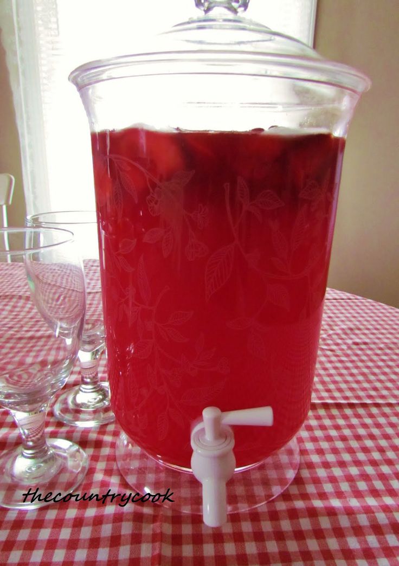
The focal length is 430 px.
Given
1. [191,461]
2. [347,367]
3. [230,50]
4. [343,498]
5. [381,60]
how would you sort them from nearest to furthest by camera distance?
[230,50] → [191,461] → [343,498] → [347,367] → [381,60]

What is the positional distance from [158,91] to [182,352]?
0.76ft

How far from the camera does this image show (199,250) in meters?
0.37

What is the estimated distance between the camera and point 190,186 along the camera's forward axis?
1.17ft

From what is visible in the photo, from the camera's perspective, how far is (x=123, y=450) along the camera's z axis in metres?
0.53

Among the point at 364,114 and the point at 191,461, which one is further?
the point at 364,114

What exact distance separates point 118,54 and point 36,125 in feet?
6.91

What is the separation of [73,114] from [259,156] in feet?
7.03

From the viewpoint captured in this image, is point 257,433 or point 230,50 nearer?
point 230,50

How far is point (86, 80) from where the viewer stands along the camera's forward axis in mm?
391

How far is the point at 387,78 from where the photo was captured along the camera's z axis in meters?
1.89

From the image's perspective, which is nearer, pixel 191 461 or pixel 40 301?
pixel 191 461

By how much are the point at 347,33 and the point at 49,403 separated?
2.27 meters

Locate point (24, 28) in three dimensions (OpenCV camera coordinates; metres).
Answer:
(-0.84, -1.22, 2.07)

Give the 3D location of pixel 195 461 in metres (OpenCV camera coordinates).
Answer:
(0.00, 0.16, 0.38)

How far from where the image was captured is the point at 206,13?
45 cm

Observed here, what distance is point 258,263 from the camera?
0.38 metres

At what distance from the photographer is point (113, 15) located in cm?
212

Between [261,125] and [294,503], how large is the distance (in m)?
0.39

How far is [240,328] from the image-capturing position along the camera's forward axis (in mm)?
396

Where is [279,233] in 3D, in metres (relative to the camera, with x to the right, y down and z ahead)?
(0.07, -0.04, 0.38)

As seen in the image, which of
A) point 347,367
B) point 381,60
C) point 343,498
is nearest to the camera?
point 343,498

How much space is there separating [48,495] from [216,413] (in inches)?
9.0
